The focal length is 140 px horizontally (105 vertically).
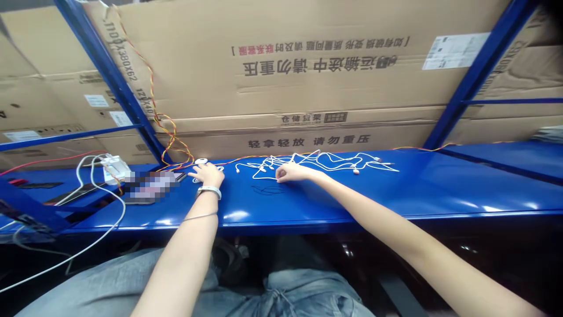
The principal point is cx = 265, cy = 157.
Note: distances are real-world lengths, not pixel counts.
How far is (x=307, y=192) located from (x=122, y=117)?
2.463ft

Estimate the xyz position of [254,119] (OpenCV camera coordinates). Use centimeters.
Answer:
(-4.0, -18.1, 50.0)

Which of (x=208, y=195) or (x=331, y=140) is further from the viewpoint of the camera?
(x=331, y=140)

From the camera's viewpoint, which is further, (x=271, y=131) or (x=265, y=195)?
(x=271, y=131)

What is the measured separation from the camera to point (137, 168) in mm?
631

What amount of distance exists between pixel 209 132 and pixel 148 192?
32.1 centimetres

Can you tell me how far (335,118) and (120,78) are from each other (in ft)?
2.389

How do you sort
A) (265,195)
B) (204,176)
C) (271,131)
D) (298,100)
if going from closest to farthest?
(265,195), (204,176), (298,100), (271,131)

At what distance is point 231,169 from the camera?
515mm

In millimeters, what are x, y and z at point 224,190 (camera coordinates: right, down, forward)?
(-118, 126, 407)

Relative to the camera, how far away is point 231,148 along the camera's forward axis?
595 millimetres

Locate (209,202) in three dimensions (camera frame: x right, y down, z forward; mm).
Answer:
(-121, 126, 300)

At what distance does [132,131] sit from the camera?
537 mm

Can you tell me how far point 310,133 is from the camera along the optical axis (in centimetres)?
54.3

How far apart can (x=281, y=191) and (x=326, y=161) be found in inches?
10.45

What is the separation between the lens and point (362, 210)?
9.78 inches

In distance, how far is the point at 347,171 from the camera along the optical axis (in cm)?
44.2

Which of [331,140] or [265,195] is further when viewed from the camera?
[331,140]

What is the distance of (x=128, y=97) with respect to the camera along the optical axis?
0.475m

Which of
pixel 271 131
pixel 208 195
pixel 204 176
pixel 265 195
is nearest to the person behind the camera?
pixel 208 195

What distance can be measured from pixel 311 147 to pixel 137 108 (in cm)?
68.8

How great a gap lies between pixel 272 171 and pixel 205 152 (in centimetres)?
34.1

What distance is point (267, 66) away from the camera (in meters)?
0.410
